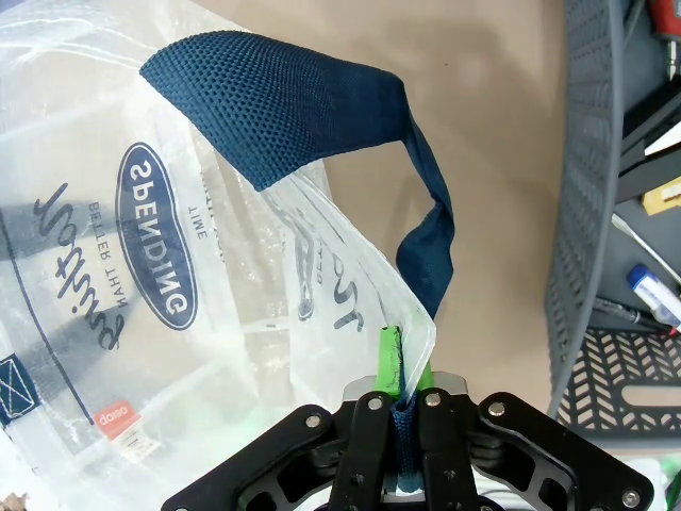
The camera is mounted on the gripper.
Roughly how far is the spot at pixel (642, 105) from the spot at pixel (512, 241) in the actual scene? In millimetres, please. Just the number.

149

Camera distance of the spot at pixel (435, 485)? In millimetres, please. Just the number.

70

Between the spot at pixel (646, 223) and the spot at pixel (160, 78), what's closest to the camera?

spot at pixel (160, 78)

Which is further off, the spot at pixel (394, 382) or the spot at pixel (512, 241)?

spot at pixel (512, 241)

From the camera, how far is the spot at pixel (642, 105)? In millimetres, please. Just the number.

196

